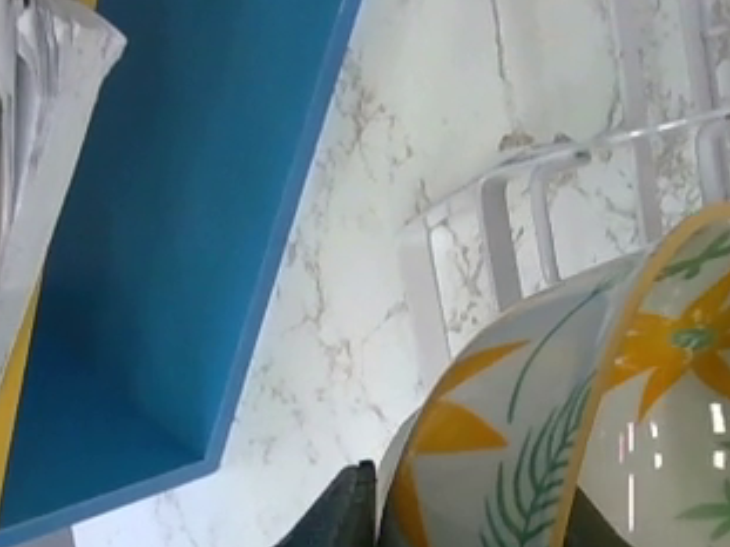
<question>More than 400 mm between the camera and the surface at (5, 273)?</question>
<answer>no</answer>
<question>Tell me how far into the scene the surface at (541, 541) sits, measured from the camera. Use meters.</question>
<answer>0.106 m</answer>
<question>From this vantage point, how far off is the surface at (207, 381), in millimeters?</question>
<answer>483 mm</answer>
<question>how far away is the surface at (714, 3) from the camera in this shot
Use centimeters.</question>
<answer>32.3 cm</answer>
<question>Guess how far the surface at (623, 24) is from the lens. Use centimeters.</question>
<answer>34.4 cm</answer>
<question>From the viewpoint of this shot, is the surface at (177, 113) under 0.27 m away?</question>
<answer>no</answer>
